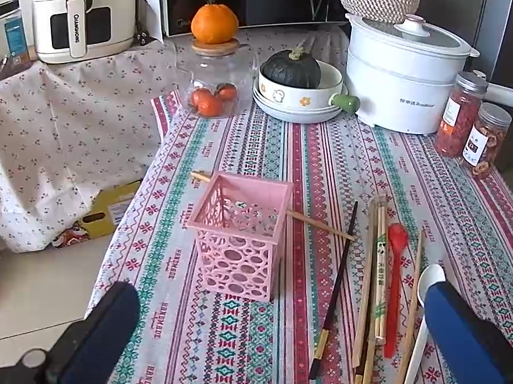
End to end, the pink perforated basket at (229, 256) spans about 4.6 in.
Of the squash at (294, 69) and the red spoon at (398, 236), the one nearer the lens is the red spoon.
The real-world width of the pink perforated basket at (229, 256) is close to 3.0 in.
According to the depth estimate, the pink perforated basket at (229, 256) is 11.4 in from the camera.
